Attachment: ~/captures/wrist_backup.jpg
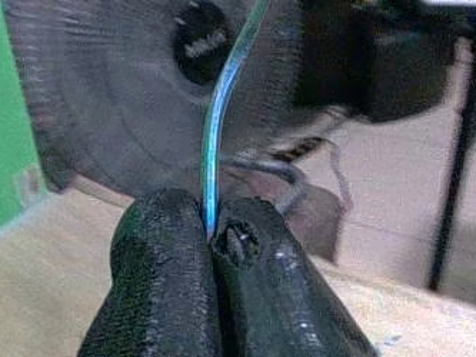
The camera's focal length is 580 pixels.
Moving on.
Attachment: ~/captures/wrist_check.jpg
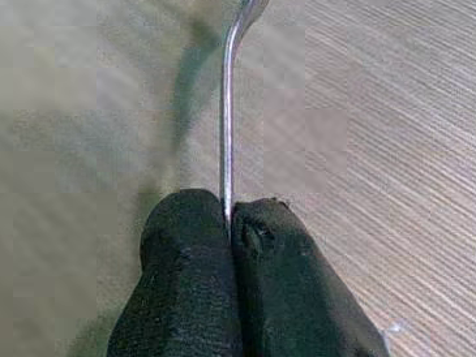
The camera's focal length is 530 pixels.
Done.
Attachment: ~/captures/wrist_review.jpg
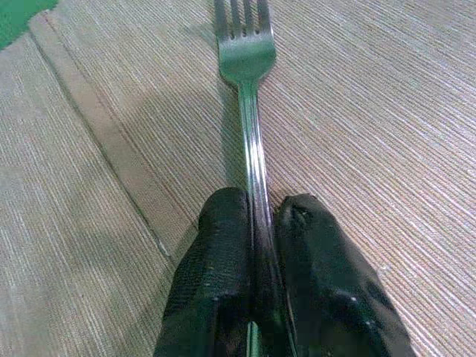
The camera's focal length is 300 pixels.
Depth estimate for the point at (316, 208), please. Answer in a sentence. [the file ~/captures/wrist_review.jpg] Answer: The distance between the lens and the point at (316, 208) is 0.085m.
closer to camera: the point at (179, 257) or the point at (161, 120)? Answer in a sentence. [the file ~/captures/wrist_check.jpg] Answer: From the camera's viewpoint, the closer of the point at (179, 257) and the point at (161, 120) is the point at (179, 257).
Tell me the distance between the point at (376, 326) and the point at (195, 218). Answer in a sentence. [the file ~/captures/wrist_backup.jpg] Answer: The distance separating the point at (376, 326) and the point at (195, 218) is roughly 0.241m.
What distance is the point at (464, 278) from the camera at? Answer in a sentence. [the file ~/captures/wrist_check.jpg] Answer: Along the camera's viewing axis, the point at (464, 278) is 0.131m out.
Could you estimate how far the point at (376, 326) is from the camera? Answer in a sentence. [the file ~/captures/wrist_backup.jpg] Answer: The camera sees the point at (376, 326) at a depth of 0.302m.
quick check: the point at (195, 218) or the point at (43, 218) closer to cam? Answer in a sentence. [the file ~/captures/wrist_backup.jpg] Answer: Comparing how far the point at (195, 218) and the point at (43, 218) are from the camera, the nearer is the point at (195, 218).
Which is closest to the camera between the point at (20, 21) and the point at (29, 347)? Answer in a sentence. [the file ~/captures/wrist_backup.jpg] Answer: Of the point at (20, 21) and the point at (29, 347), the camera is closer to the point at (29, 347).
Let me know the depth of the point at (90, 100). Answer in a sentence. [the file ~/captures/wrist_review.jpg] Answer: The camera is separated from the point at (90, 100) by 0.139m.
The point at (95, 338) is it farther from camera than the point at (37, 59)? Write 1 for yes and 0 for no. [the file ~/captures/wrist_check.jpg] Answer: 0
